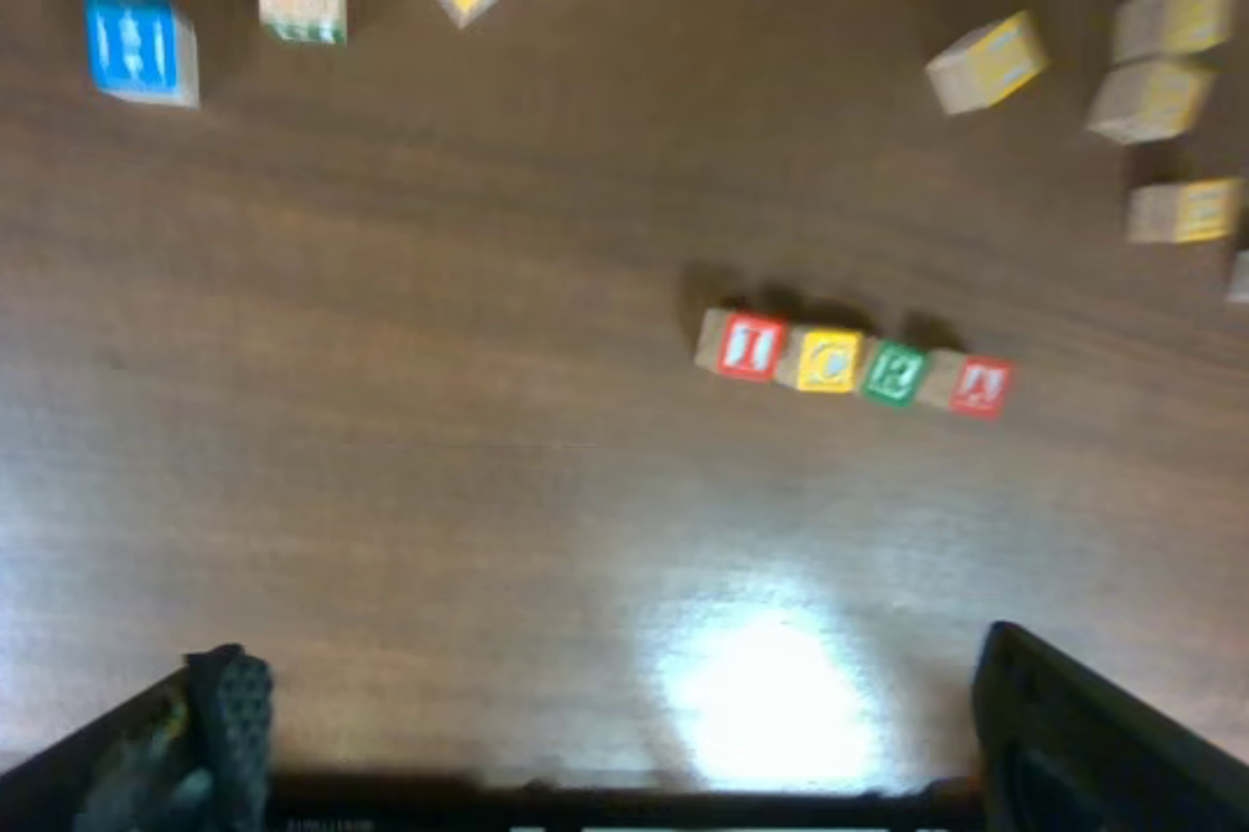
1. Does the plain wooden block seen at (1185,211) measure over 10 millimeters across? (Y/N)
Y
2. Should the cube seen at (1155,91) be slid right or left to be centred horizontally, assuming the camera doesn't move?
left
